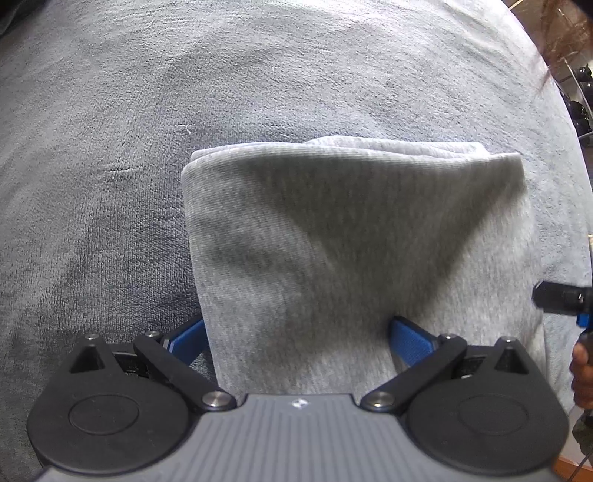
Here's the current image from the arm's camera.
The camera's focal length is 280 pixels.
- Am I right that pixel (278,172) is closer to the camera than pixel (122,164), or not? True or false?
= true
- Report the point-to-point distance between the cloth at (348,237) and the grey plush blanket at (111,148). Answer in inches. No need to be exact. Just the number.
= 6
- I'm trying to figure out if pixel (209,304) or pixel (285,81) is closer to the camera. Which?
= pixel (209,304)
